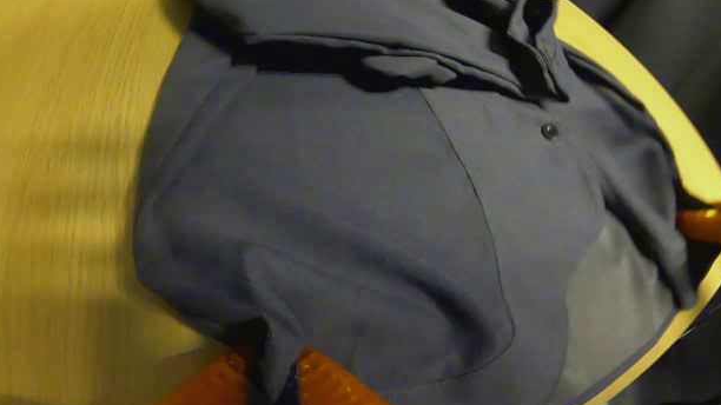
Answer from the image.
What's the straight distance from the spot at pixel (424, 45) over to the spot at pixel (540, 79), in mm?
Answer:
Somewhere around 114 mm.
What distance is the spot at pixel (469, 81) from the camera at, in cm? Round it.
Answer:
It's roughly 27 cm from the lens.
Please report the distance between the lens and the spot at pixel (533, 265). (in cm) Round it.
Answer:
I'd estimate 20 cm.
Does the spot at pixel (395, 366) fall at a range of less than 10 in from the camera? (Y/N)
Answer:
Y
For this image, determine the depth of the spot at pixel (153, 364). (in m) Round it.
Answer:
Somewhere near 0.12 m.
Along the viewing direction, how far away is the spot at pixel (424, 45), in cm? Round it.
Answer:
23 cm, roughly.
